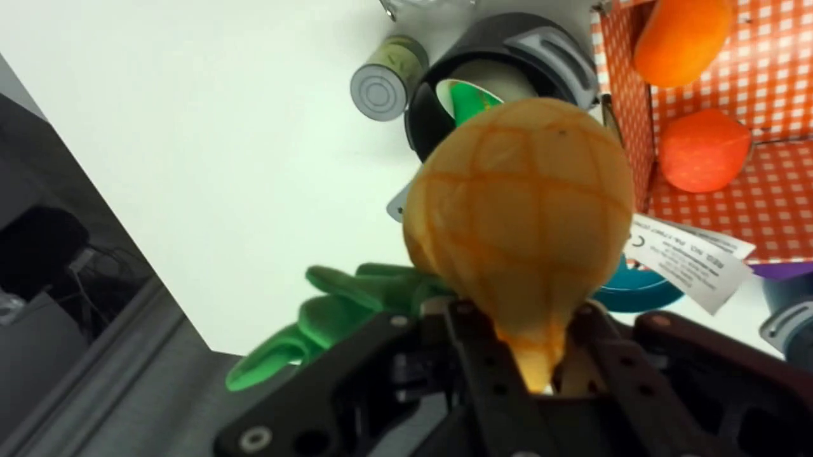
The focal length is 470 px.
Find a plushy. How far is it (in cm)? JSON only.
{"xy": [517, 208], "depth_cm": 12.6}
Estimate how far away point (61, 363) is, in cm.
249.0
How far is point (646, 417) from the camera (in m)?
0.080
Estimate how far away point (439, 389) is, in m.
0.125
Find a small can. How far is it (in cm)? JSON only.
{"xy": [385, 80], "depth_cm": 32.2}
